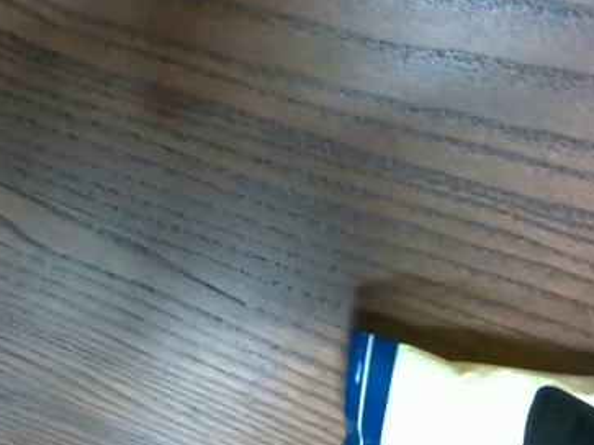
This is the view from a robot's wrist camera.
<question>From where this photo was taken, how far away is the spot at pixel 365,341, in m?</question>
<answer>0.163 metres</answer>
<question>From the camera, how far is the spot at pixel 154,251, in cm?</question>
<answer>14.8 centimetres</answer>
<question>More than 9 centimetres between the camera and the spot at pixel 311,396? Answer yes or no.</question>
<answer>yes</answer>
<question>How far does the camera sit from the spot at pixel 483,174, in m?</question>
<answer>0.141 metres</answer>
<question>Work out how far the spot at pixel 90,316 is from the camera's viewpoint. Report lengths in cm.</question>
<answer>15.7 centimetres</answer>
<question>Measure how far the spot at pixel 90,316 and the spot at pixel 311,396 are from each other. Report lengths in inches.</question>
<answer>2.9 inches</answer>
